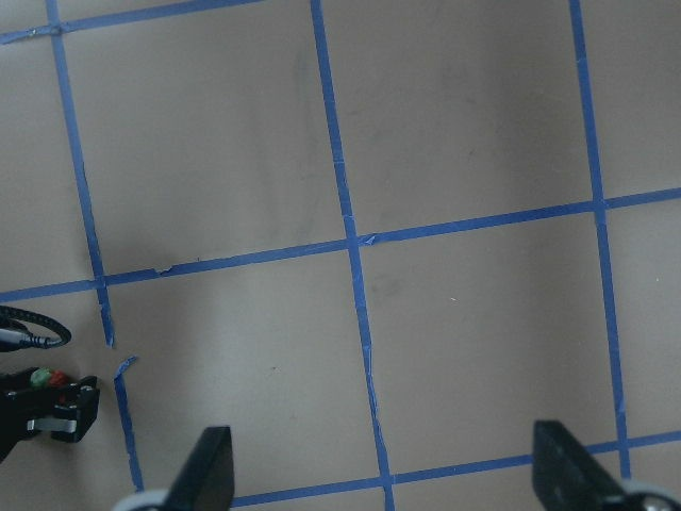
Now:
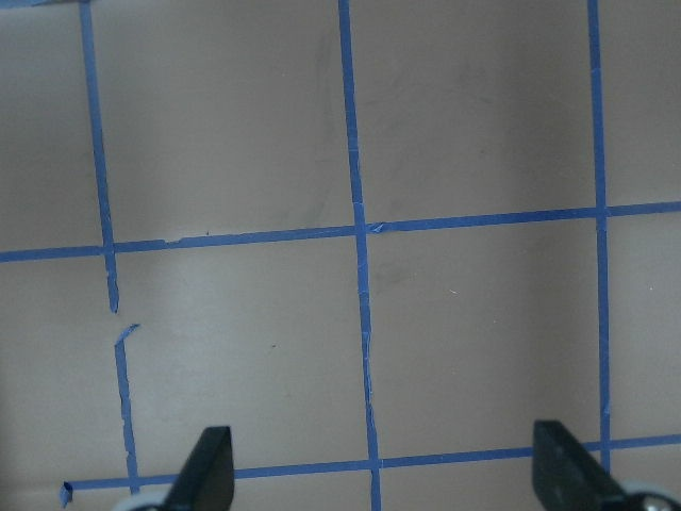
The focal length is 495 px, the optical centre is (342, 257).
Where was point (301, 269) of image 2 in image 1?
[296, 288]
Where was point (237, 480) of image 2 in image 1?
[248, 507]
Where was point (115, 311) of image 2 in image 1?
[111, 345]
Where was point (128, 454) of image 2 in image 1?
[136, 487]
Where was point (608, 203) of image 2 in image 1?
[605, 196]
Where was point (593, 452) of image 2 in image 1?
[608, 452]
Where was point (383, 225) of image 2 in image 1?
[375, 236]
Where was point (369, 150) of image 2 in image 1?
[355, 161]
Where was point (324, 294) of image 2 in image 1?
[320, 311]
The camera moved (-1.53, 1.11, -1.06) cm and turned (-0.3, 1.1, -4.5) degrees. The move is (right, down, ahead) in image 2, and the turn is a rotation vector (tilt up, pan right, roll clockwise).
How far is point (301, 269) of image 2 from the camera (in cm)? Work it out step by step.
In image 1: (296, 288)
Lens distortion: small
Without the rotation = (296, 288) rotated by (0.3, -1.1, 4.5) degrees = (284, 281)
Shift in x = 284 − 301 = -17 px
Pixels from centre = 284 − 342 = -58 px
Depth = (focal length × move right − pixels from centre × move ahead) ÷ shift = (495 × (-1.53) − (-58) × (-1.06)) ÷ (-17) = (-757.35 − 61.48) ÷ (-17) = -818.83 ÷ (-17) = 48.2 cm
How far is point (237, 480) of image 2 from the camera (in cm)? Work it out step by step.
In image 1: (248, 507)
Lens distortion: small
Without the rotation = (248, 507) rotated by (0.3, -1.1, 4.5) degrees = (219, 496)
Shift in x = 219 − 237 = -18 px
Pixels from centre = 219 − 342 = -123 px
Depth = (focal length × move right − pixels from centre × move ahead) ÷ shift = (495 × (-1.53) − (-123) × (-1.06)) ÷ (-18) = (-757.35 − 130.38) ÷ (-18) = -887.73 ÷ (-18) = 49.3 cm
